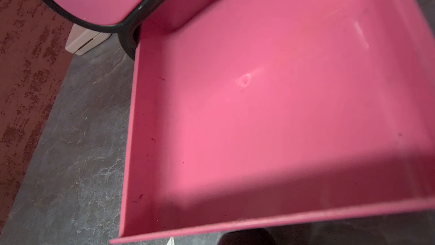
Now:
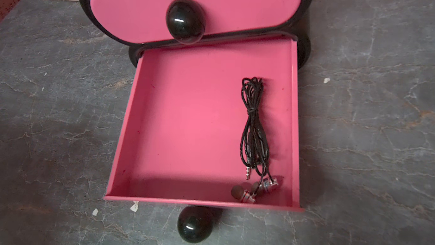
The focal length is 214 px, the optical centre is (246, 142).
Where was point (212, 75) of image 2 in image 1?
[229, 30]
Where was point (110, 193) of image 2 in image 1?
[125, 231]
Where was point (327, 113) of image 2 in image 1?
out of view
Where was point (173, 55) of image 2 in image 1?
[179, 34]
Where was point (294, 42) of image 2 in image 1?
out of view
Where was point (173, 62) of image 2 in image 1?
[181, 41]
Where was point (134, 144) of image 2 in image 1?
[149, 156]
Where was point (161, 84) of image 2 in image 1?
[171, 72]
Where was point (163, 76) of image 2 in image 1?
[172, 61]
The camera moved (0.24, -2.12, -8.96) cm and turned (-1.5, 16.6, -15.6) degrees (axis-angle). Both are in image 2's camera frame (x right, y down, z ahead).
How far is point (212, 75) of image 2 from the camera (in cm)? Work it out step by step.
Same point in image 1: (229, 30)
Lens distortion: small, but non-square pixels can throw off triangulation
Depth ≈ 24.8 cm
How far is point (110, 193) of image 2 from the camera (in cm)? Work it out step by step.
Same point in image 1: (125, 231)
Lens distortion: small, but non-square pixels can throw off triangulation
Depth ≈ 19.6 cm
